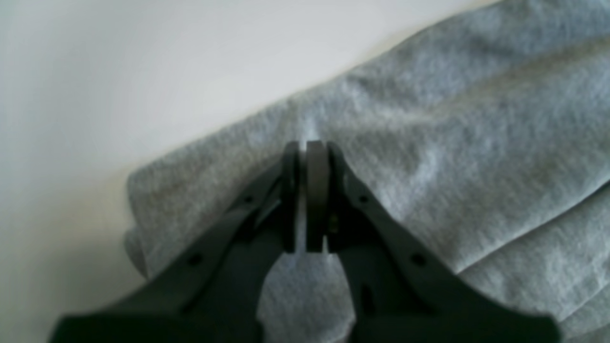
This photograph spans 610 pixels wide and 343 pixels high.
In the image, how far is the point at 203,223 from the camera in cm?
13.4

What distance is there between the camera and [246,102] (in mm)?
132

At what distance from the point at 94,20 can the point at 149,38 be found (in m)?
0.04

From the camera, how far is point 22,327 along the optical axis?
0.16 metres

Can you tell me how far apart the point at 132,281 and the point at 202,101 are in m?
0.11

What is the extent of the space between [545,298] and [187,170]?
188 millimetres

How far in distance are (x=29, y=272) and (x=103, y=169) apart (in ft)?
0.28

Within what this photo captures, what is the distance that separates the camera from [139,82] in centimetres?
14.4

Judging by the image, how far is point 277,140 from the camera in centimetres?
13.1

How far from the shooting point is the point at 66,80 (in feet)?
0.50

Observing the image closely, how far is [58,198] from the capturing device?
154 mm

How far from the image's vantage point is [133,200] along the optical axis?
0.14 meters

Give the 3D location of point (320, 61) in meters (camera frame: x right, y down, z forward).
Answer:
(0.005, -0.055, 0.127)

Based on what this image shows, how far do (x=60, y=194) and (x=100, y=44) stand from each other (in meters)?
0.09

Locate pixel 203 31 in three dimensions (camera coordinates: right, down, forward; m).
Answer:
(-0.057, -0.076, 0.137)

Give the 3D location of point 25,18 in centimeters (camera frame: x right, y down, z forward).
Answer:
(-18.0, -9.9, 15.8)

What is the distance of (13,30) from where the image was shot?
0.16 m
